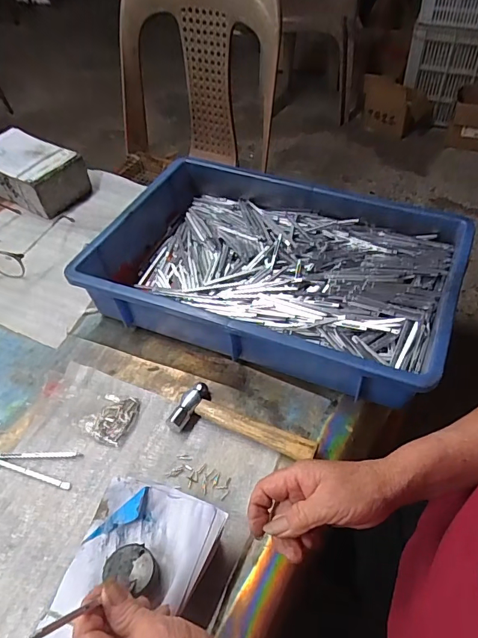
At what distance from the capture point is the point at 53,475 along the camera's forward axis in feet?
1.420

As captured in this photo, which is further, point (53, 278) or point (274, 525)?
point (53, 278)

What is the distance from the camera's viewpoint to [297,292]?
53.9 centimetres

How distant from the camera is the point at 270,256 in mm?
597

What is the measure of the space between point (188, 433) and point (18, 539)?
0.590 ft

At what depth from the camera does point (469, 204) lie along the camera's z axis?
1.469m

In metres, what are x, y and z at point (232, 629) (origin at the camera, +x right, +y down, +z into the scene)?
(-0.006, 0.255, 0.329)

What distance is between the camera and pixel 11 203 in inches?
29.25

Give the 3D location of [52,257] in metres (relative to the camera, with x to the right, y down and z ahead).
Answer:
(-0.260, -0.080, 0.656)

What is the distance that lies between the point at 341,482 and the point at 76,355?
14.34 inches

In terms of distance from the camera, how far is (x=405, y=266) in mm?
539

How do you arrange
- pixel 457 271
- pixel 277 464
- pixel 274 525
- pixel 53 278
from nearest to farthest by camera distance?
pixel 274 525 < pixel 277 464 < pixel 457 271 < pixel 53 278

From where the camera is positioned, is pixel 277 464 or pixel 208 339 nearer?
pixel 277 464

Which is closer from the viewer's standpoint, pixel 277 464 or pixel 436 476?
pixel 436 476

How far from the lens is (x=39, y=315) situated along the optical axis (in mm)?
586

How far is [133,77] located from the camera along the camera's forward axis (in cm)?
106.0

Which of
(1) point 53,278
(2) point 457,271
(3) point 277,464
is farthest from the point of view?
(1) point 53,278

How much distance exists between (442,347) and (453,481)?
13.9 cm

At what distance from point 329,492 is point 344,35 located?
179.4 cm

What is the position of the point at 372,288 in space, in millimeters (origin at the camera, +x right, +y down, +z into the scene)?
(160, -33, 520)

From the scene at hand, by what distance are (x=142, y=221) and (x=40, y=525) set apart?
0.396 meters

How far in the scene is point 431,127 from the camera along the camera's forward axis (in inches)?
66.61

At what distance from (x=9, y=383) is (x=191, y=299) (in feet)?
0.759
